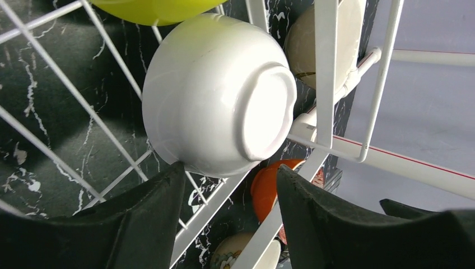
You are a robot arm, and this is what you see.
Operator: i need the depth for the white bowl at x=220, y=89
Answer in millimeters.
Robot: 118 mm
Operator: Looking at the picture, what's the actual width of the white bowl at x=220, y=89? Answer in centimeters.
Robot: 9.4 cm
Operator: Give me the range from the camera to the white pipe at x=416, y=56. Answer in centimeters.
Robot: 53.7 cm
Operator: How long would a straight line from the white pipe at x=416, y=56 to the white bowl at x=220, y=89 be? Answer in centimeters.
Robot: 61.3 cm
